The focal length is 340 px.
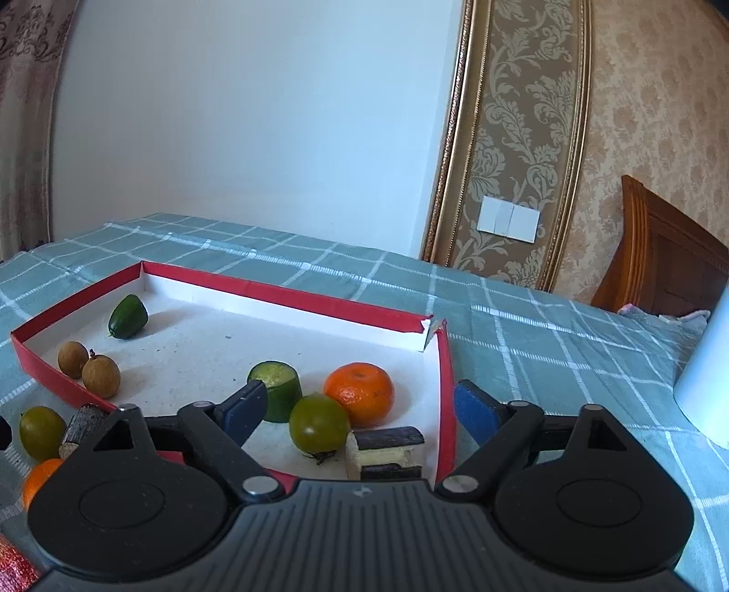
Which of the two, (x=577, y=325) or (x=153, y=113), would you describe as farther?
(x=153, y=113)

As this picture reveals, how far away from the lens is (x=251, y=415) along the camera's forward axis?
113 millimetres

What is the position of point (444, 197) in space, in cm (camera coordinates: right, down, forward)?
(19.1, -24.6, 74.8)

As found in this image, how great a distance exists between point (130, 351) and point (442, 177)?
0.707 meters

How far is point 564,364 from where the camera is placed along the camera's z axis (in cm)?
32.6

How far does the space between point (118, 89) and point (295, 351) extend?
39.60 inches

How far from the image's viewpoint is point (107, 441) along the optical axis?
0.064 m

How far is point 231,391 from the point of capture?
215 millimetres

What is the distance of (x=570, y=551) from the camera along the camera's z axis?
1.33 inches

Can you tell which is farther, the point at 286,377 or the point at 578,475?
the point at 286,377

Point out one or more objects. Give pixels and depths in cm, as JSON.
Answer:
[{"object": "small green fruit", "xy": [318, 421], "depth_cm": 17.0}, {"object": "dark-and-cream block", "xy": [385, 451], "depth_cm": 15.2}]

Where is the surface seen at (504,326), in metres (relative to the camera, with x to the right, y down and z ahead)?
(0.177, 0.029, 0.396)

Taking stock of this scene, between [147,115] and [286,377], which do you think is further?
[147,115]

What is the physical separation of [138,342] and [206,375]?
0.076 metres

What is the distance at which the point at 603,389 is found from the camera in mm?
285

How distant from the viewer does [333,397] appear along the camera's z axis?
19.8 cm

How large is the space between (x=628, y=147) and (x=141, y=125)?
1470 mm

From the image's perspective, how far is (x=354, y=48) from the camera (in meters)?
0.676
